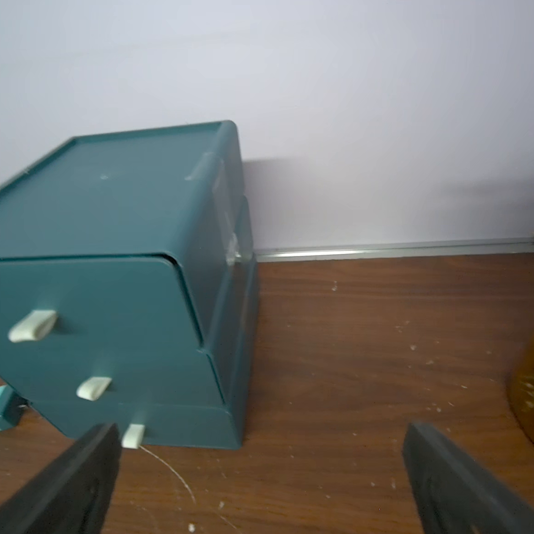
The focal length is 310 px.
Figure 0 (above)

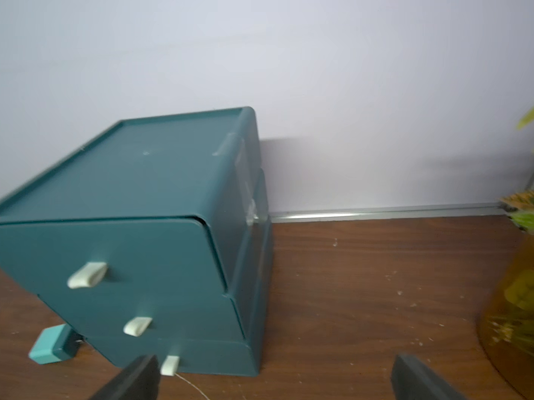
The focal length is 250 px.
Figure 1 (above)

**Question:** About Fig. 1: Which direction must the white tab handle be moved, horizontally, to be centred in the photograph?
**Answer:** right

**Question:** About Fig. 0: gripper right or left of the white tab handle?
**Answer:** right

